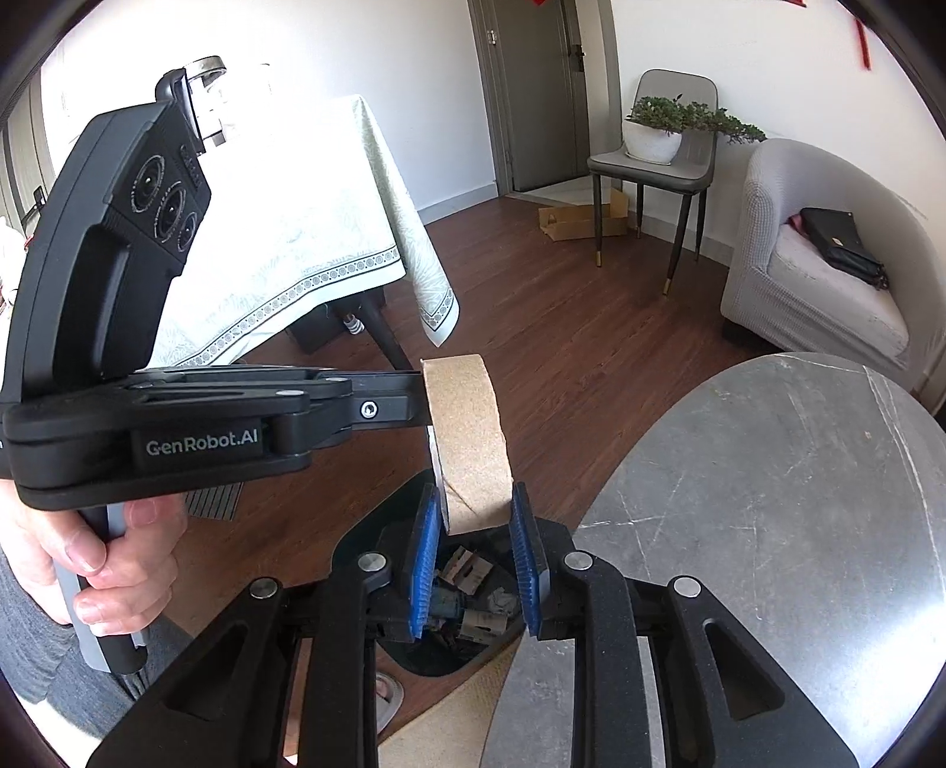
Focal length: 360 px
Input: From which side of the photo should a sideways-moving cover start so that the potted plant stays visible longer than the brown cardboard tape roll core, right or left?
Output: Left
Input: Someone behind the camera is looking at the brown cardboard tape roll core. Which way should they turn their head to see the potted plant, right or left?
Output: Right
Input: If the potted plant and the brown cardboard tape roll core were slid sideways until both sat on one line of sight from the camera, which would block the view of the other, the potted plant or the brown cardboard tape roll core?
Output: The brown cardboard tape roll core
